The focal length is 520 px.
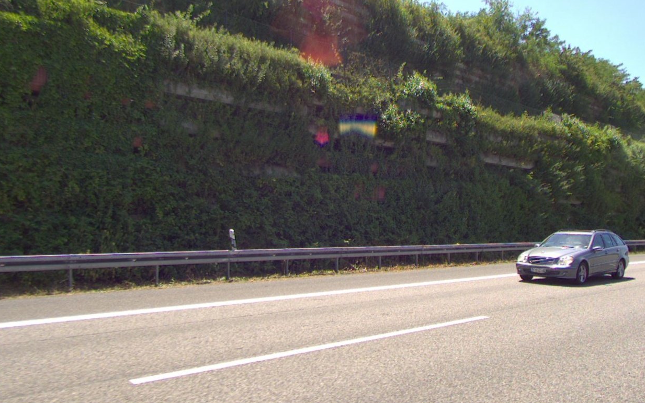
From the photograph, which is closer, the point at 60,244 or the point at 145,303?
the point at 145,303

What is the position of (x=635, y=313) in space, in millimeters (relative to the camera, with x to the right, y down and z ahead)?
(5397, 1869, 8888)

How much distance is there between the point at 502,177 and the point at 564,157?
25.4 ft

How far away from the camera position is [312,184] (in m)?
19.9

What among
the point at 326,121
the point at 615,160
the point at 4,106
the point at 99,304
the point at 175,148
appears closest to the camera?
the point at 99,304

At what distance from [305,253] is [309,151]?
5.67 meters

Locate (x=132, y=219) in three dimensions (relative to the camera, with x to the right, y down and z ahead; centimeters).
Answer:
(-525, 50, 1436)

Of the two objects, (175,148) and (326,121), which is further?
(326,121)

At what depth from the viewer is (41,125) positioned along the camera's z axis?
1421cm

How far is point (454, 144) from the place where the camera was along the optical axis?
26.2 m

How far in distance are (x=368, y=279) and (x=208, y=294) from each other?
4716 millimetres

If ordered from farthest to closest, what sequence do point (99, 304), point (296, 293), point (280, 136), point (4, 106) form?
1. point (280, 136)
2. point (4, 106)
3. point (296, 293)
4. point (99, 304)

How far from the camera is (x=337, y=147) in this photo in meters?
21.9

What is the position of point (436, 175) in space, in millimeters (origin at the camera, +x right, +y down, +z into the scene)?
(5402, -1161, 24809)

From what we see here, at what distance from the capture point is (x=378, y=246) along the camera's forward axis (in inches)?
679

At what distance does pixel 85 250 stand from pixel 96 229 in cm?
114

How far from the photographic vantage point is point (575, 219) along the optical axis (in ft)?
108

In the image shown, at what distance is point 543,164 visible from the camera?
105ft

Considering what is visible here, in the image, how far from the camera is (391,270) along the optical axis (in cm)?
1663

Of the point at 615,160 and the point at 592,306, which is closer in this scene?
the point at 592,306

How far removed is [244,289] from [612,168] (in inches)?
1424

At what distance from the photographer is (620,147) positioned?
130ft

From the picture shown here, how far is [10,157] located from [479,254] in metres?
17.2
